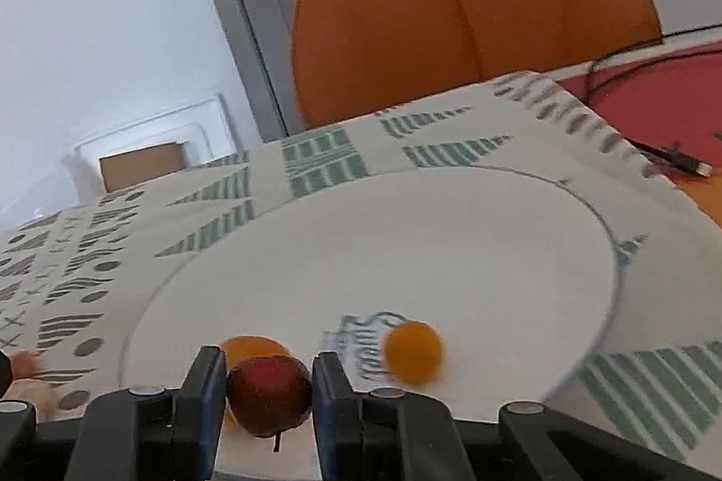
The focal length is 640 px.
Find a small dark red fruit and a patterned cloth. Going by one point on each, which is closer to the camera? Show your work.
Small dark red fruit: at (266, 388), depth ≈ 12.2 cm
Patterned cloth: at (707, 369), depth ≈ 18.7 cm
Compare the depths: 12.2 < 18.7
Answer: small dark red fruit
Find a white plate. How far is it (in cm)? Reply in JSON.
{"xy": [494, 257], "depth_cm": 27.6}
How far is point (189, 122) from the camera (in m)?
1.773
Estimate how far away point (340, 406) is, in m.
0.102
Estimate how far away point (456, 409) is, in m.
0.212
